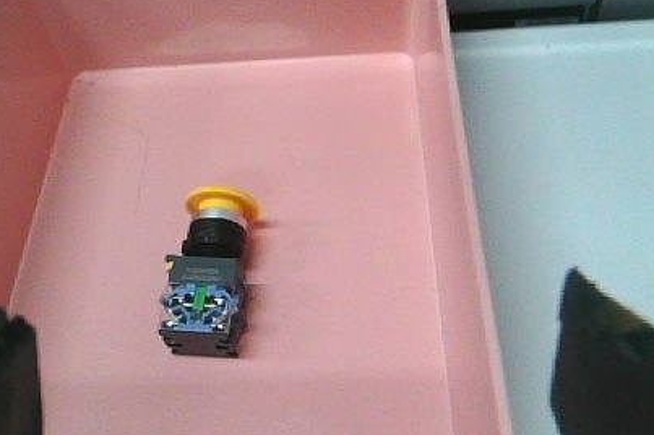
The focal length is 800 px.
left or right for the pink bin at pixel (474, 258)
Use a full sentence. Relative to the gripper, the pink bin at pixel (474, 258) is on the right.
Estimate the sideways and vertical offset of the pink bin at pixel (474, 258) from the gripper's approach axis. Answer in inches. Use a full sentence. The in-plane displacement from the gripper axis to the pink bin at pixel (474, 258) amounts to 2.7in to the right and 2.8in down.
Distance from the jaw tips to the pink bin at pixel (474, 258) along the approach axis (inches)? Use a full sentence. To be level with the pink bin at pixel (474, 258), the gripper must still advance 6.3in.
